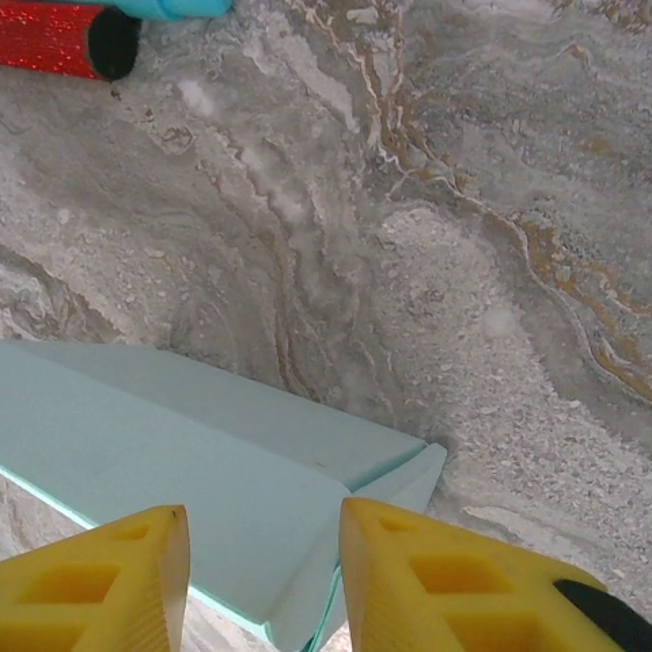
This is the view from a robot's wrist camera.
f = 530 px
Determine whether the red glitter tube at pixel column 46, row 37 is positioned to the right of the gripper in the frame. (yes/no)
no
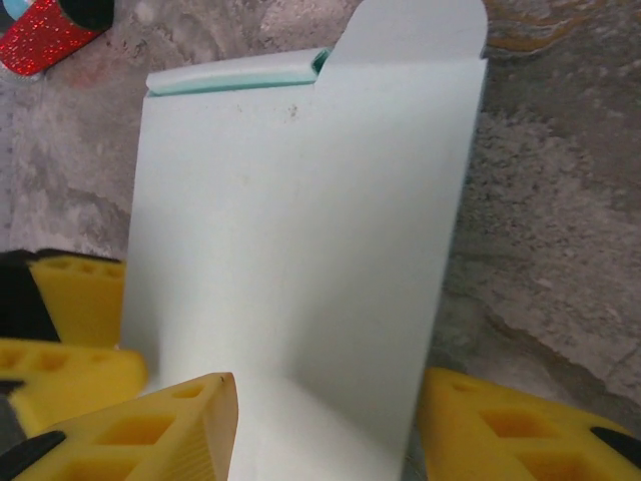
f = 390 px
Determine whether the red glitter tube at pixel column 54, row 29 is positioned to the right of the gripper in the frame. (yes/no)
no
